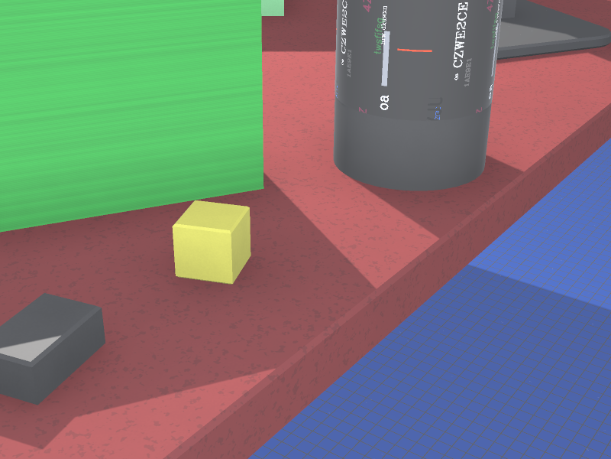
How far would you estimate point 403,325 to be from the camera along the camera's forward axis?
150.6cm

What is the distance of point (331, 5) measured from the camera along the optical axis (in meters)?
0.867

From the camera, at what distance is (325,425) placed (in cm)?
126.9

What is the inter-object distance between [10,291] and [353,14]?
217 mm

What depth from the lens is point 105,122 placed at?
424 mm

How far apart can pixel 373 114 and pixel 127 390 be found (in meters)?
0.213

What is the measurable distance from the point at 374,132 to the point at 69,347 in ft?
0.702

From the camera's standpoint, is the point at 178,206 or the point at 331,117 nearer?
the point at 178,206

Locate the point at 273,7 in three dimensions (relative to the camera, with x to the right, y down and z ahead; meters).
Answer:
(-0.030, -0.208, 0.822)

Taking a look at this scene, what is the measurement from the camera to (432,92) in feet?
1.475

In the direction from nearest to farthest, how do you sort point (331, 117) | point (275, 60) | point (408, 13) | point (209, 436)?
point (209, 436) → point (408, 13) → point (331, 117) → point (275, 60)

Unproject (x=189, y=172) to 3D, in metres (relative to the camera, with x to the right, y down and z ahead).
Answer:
(-0.060, -0.029, 0.453)

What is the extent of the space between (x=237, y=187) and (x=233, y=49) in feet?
0.244

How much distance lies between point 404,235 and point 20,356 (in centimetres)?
19.7

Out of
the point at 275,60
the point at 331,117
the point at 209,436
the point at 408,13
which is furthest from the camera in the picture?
the point at 275,60

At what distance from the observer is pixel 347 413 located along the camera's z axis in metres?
1.294

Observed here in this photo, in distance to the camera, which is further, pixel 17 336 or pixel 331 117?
pixel 331 117

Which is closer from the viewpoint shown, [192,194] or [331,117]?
[192,194]

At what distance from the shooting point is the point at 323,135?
1.795 ft

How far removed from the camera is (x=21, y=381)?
30.5 centimetres

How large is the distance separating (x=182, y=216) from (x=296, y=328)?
0.243ft

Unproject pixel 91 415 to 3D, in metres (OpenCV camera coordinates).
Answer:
(-0.074, 0.064, 0.304)

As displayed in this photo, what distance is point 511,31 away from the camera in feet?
2.435
